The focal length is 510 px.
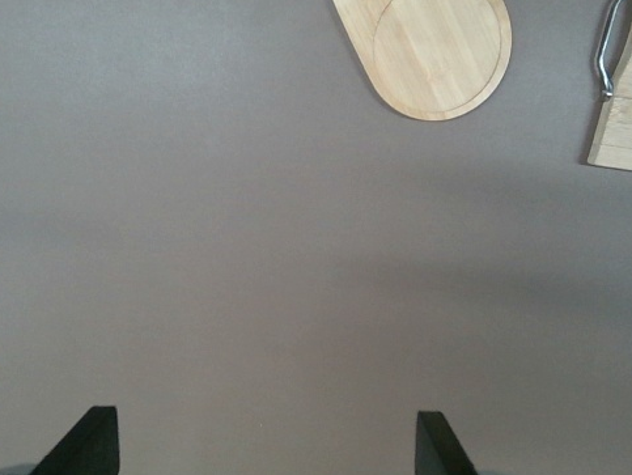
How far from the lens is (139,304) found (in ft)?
1.865

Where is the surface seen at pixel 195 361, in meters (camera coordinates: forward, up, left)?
(0.584, -0.145, 0.140)

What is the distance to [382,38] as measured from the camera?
484 mm

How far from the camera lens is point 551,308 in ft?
1.824

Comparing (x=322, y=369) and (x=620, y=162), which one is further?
(x=322, y=369)

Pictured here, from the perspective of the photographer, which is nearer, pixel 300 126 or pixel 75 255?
pixel 300 126

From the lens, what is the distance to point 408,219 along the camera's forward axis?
0.536m

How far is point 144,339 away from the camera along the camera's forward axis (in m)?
0.579

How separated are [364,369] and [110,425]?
46.3cm

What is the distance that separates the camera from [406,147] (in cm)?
51.8

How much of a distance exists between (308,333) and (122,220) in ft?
0.785

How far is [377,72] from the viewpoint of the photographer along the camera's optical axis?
0.493 m

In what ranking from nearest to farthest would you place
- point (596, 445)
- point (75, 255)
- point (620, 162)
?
1. point (620, 162)
2. point (75, 255)
3. point (596, 445)

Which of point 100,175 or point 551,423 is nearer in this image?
point 100,175

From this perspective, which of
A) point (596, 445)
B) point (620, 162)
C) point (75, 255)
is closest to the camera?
point (620, 162)

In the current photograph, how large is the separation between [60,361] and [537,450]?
1.888 ft

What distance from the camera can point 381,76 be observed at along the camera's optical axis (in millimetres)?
494

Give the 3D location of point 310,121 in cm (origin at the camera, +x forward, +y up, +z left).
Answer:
(51.4, 11.7, 0.6)

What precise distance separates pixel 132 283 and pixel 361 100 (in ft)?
1.045

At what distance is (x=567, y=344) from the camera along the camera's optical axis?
56.6cm

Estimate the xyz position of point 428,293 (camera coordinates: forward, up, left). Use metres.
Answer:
(0.556, -0.061, -0.122)

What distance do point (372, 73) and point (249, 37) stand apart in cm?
12.5

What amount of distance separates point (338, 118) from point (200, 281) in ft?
0.758
